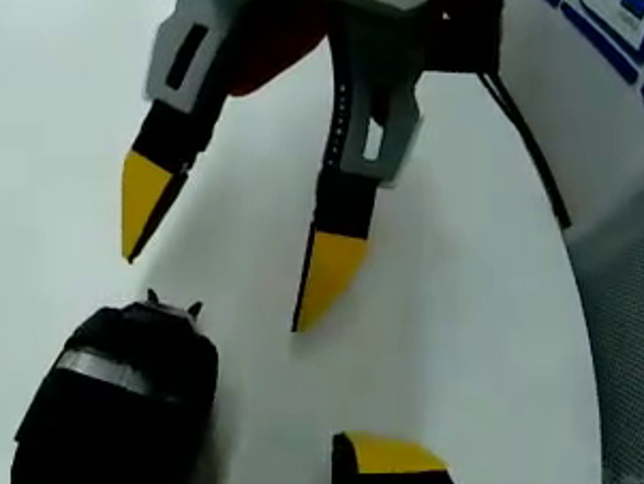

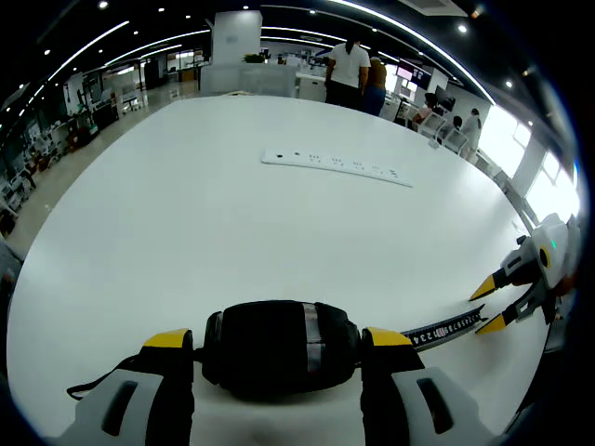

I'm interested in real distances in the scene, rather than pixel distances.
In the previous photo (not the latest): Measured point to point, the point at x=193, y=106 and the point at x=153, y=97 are 1.7cm apart.
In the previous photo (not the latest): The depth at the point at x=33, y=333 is 17.0cm.
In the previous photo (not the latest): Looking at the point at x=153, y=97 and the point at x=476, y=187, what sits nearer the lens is the point at x=153, y=97.
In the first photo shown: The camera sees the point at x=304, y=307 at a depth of 18.5cm.
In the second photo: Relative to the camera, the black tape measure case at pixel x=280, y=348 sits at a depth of 6.6cm.
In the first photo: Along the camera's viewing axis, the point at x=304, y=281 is 18.3cm out.
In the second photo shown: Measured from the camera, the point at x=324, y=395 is 11.5cm away.
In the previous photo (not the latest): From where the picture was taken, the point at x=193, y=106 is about 16.0cm away.
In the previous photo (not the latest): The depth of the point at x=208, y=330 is 20.5cm.
